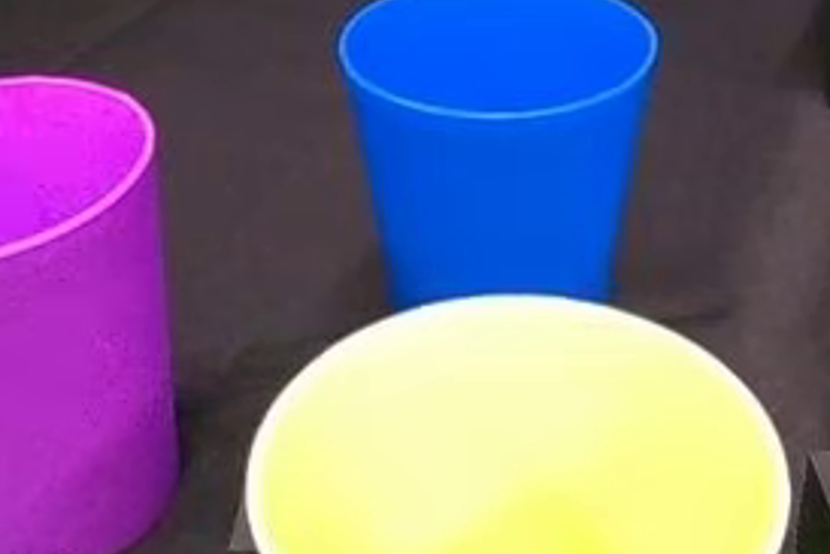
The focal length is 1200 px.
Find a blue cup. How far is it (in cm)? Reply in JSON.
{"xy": [501, 86], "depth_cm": 27.6}
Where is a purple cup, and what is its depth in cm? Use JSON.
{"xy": [22, 337], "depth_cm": 19.1}
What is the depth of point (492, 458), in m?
0.176
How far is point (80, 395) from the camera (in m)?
0.205
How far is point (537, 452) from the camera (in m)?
0.177
